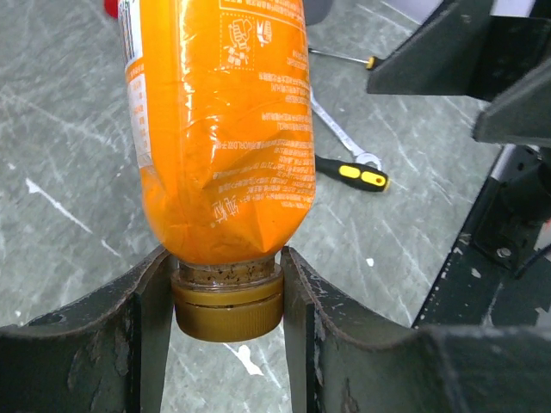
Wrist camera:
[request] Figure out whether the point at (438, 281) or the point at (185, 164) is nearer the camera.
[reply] the point at (185, 164)
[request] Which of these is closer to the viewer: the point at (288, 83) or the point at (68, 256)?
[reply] the point at (288, 83)
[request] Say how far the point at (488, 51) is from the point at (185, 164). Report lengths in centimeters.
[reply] 23.4 centimetres
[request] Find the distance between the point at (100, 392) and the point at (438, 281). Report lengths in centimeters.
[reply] 44.0 centimetres
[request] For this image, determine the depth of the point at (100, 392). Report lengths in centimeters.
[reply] 6.6 centimetres
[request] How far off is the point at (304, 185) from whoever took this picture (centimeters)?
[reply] 12.1 centimetres
